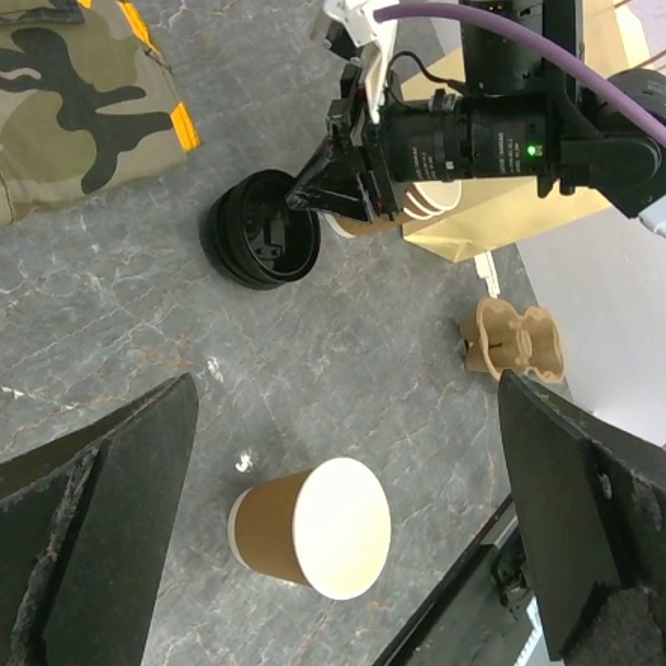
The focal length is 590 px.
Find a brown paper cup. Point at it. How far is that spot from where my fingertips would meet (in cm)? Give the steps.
Where the fingertips would meet: pixel (345, 386), depth ~ 14.9 cm
Brown paper cup: pixel (311, 528), depth ~ 36.7 cm
Forward = object depth - fingertip depth = 36.7 - 14.9 = 21.8 cm
Right of the fingertips ~ -2.4 cm
Down from the fingertips ~ 11.6 cm
Total distance = sqrt(forward**2 + right**2 + down**2) = sqrt(21.8**2 + (-2.4)**2 + 11.6**2) = 24.8 cm
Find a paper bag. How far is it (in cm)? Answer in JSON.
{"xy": [499, 213], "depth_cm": 63.3}
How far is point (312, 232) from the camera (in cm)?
50.0
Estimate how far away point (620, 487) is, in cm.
8.2
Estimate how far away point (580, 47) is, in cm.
34.9
